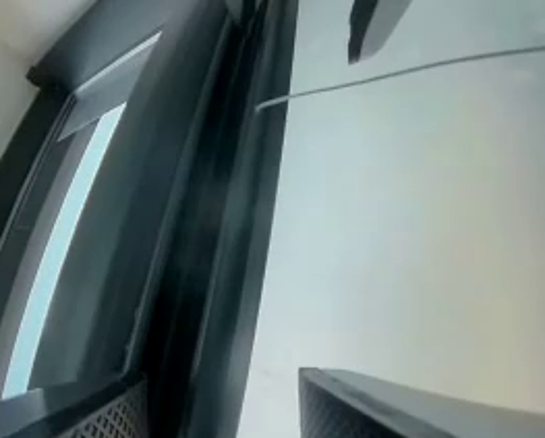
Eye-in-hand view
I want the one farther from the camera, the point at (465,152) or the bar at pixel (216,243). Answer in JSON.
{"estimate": "point at (465,152)"}

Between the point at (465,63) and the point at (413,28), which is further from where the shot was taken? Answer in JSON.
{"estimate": "point at (413,28)"}

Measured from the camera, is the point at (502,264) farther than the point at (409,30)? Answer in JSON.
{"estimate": false}

